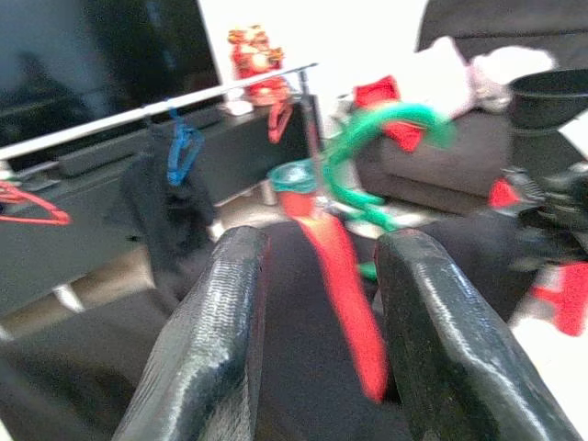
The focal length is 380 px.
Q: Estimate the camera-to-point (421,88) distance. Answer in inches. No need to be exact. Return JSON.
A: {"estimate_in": 50}
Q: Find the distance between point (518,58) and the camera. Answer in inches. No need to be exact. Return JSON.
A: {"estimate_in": 46}
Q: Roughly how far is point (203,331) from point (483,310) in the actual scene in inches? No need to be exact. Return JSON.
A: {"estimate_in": 2}
